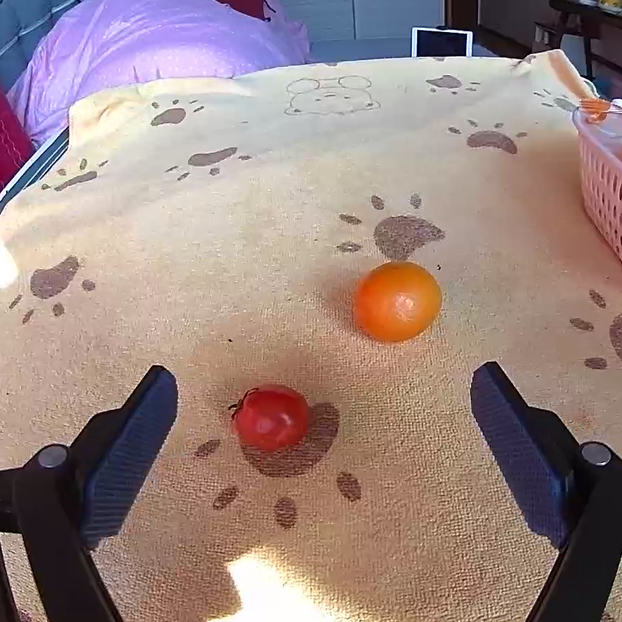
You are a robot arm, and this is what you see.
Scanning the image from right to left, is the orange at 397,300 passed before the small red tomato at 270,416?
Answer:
Yes.
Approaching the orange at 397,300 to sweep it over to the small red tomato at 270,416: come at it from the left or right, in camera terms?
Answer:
Right.
